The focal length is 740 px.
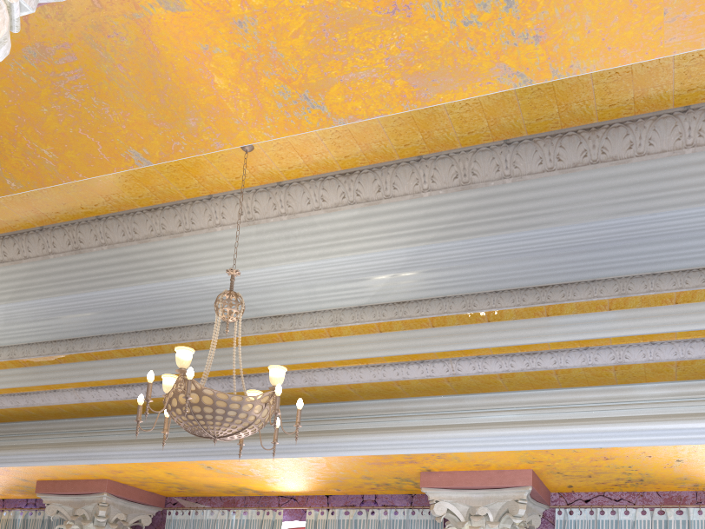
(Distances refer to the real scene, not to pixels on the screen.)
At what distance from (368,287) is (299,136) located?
124 cm

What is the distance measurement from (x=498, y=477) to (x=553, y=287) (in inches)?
76.6

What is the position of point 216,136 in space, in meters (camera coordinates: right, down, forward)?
(-0.43, -0.38, 2.58)

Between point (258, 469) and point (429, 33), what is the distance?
18.8ft

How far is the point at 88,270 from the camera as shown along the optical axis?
21.8ft

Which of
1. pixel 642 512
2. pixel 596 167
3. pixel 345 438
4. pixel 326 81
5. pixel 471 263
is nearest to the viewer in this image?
pixel 326 81

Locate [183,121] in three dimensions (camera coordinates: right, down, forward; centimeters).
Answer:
(-52, -42, 253)

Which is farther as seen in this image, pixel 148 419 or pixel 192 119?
pixel 148 419

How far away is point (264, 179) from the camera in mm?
5889

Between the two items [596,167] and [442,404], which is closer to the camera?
[596,167]

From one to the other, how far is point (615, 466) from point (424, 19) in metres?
4.95

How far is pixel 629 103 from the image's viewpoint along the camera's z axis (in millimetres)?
4873

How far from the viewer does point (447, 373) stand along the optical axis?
5971 mm

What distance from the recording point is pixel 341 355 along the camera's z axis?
611 cm

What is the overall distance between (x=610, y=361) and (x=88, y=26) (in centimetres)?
437

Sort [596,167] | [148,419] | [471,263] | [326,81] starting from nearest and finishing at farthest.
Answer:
[326,81] → [596,167] → [471,263] → [148,419]

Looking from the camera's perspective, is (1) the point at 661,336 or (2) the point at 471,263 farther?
(2) the point at 471,263

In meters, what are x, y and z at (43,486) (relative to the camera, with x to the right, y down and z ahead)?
(-3.62, 2.52, 8.47)

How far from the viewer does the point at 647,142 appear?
4.93 m

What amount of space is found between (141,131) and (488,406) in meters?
4.39

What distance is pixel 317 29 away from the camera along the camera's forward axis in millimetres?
2157

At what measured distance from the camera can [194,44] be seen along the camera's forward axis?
225cm

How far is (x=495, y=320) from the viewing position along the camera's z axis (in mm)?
5663
